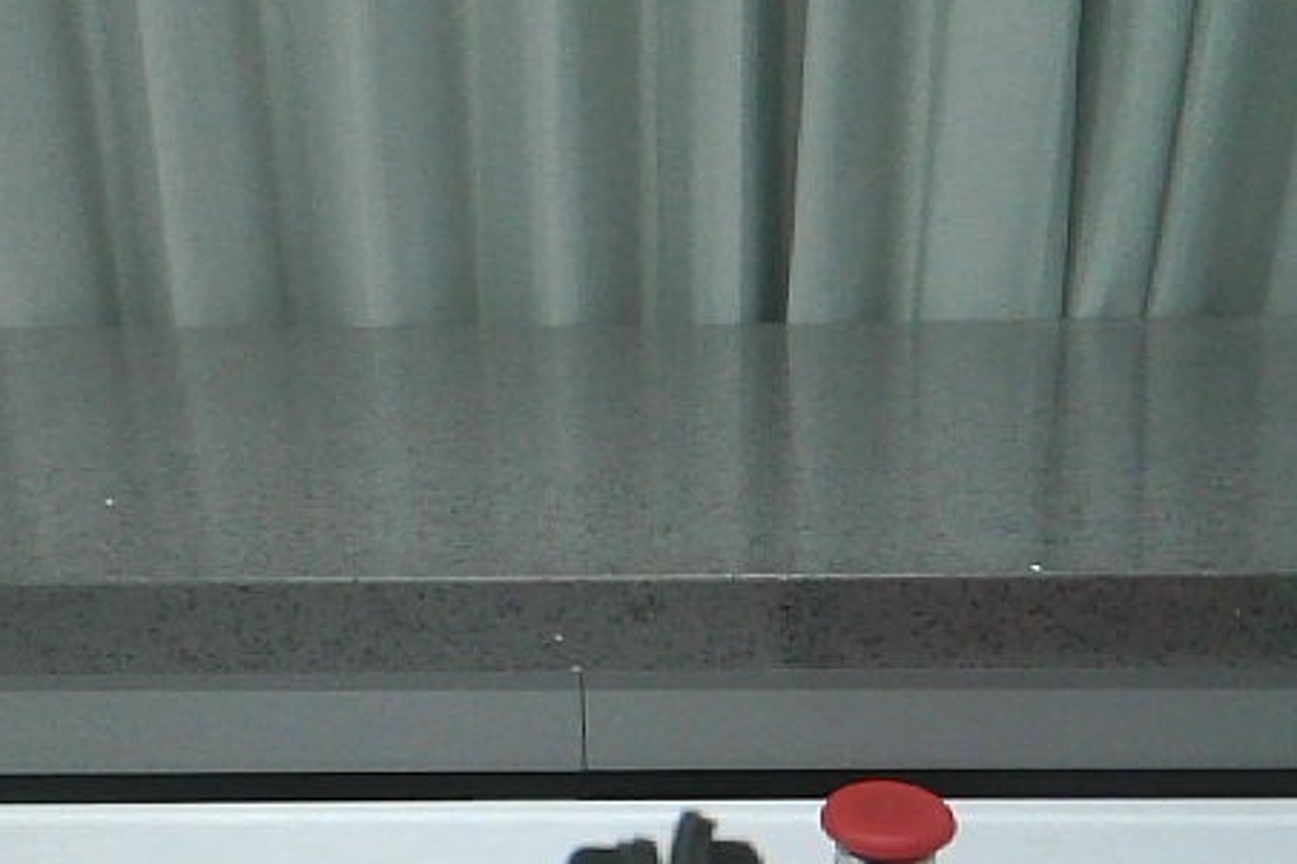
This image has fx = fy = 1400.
**What's the red button's width? [centimetres]**
~4cm

**What distance separates the red button from the camera? [centimetres]**
~40cm

